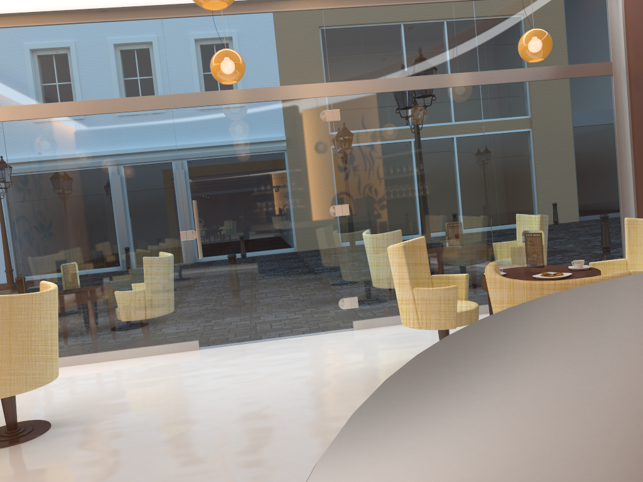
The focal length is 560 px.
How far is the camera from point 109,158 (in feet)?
18.4

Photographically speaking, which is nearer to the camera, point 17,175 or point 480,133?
point 17,175

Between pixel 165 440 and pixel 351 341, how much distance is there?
2410mm

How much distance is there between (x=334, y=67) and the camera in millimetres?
5831

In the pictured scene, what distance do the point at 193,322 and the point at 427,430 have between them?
5383 millimetres

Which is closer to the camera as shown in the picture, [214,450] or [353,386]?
[214,450]

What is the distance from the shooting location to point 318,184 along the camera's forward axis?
588 cm

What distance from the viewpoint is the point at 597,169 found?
6245 mm

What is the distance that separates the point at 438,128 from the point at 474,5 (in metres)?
1.36

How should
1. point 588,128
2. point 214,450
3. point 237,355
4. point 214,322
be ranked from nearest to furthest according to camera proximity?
point 214,450 → point 237,355 → point 214,322 → point 588,128

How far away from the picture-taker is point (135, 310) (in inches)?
225

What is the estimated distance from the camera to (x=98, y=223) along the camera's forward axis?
5.62m

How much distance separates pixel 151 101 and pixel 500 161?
3.76 m

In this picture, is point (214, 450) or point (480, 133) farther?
point (480, 133)

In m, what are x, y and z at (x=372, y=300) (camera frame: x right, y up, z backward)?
(0.55, -0.65, -6.01)

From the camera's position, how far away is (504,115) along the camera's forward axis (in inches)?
239

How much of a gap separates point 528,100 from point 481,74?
1.98ft

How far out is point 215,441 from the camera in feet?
11.2

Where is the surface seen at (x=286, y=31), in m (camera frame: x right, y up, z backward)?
(-0.36, 2.17, -5.75)

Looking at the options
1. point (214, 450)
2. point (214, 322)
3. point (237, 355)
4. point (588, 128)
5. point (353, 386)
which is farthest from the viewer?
point (588, 128)

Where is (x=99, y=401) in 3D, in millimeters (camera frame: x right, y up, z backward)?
(-1756, -1274, -4405)

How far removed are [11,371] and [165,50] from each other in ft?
11.4

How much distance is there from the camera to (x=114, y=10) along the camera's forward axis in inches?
218
